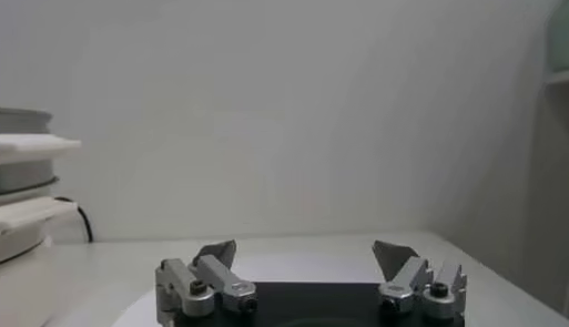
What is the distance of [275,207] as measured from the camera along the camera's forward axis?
69.6cm

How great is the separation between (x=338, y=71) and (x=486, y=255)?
0.485 meters

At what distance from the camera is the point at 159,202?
0.680 meters

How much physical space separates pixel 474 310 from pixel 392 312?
32.9cm

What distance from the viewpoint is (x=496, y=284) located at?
1.541 feet

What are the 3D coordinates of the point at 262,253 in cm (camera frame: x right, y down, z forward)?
(-3.6, 14.5, 59.3)

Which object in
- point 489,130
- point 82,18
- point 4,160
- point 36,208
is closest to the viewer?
point 4,160

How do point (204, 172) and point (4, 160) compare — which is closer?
point (4, 160)

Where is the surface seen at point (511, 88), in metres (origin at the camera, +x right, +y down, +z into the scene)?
(0.448, -0.148, 0.715)

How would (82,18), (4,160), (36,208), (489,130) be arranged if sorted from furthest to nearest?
(489,130) > (82,18) > (36,208) > (4,160)

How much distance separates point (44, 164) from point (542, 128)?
0.845 metres

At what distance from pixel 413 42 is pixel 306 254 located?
1.434 ft

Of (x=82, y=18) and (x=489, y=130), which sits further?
(x=489, y=130)

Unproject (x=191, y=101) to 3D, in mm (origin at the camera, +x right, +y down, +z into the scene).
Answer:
(-167, -111, 660)

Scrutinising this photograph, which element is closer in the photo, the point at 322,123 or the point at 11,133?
the point at 11,133

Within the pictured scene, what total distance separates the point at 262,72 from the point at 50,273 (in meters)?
0.445

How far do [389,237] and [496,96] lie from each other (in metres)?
0.350

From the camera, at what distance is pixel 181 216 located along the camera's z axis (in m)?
0.686

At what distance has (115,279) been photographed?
503 millimetres

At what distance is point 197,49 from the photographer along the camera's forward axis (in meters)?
0.652

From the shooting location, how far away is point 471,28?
27.32 inches

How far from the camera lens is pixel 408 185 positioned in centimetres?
71.6

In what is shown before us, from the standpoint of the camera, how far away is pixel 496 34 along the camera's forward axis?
2.296 feet
